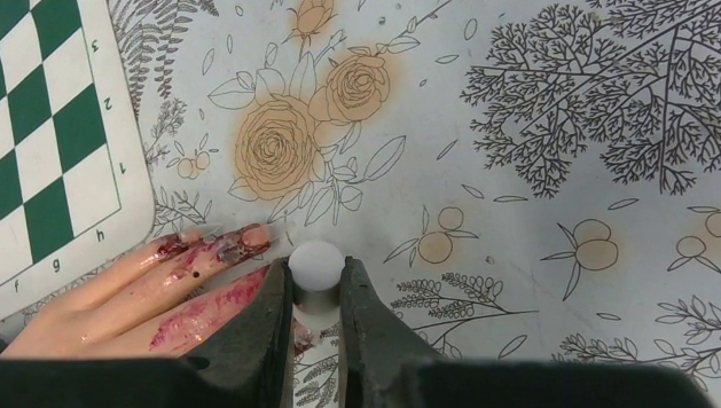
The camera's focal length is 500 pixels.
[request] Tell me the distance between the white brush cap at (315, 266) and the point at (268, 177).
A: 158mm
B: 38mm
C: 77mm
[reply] C
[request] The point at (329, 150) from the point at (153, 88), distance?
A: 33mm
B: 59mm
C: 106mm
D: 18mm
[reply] C
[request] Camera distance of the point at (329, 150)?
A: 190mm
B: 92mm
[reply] A
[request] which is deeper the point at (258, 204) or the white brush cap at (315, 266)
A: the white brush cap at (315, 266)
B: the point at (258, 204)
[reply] B
